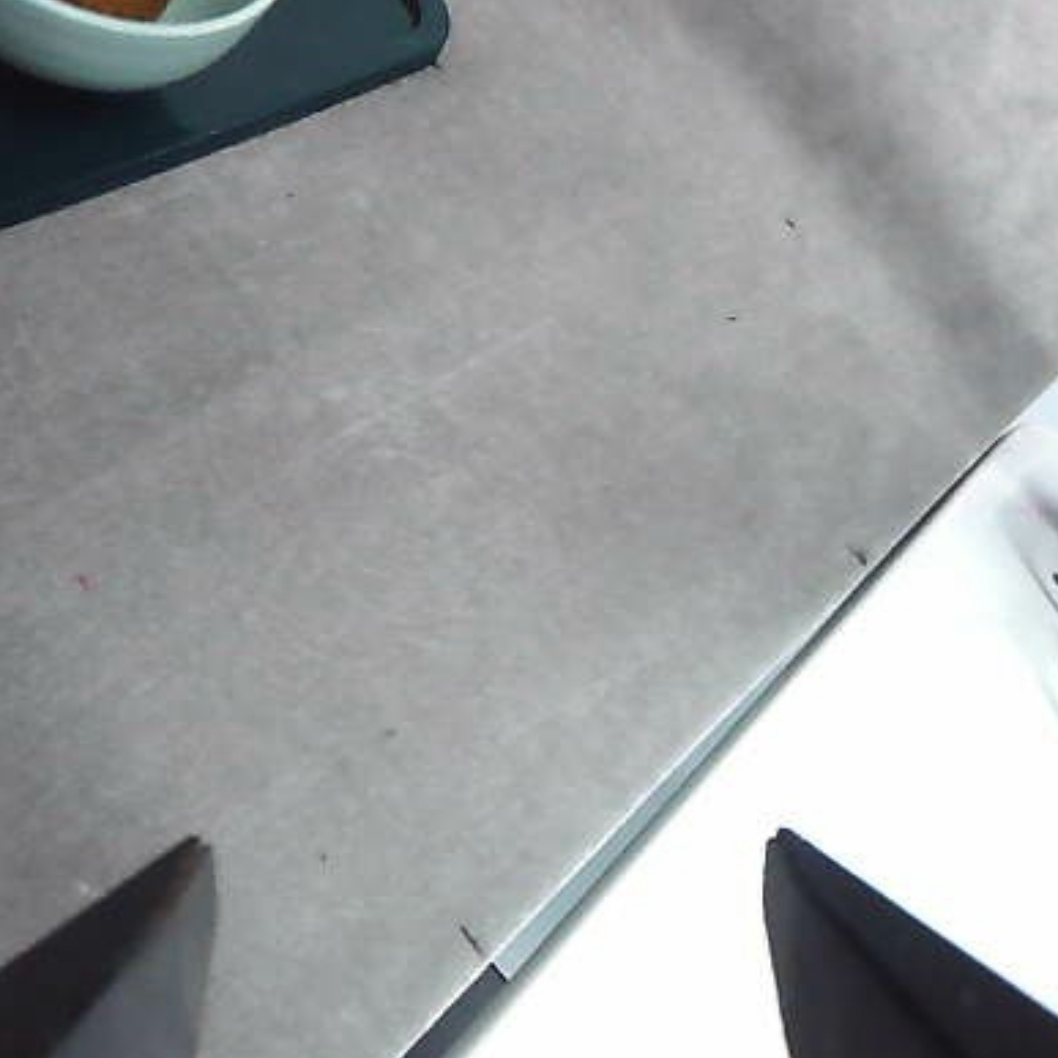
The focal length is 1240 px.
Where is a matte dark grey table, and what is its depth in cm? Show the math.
Position in the image: (419, 460)
Edges: (65, 214), (618, 824)
Span in pixels = √((618 − 65)² + (824 − 214)²) = 823 px
Real span ≈ 24.8 cm
Depth = focal length × real span / span in pixels = 1240 × 24.8 / 823 = 37.4 cm
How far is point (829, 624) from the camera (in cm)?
44.6
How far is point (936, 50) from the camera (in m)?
0.66
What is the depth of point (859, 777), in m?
0.41
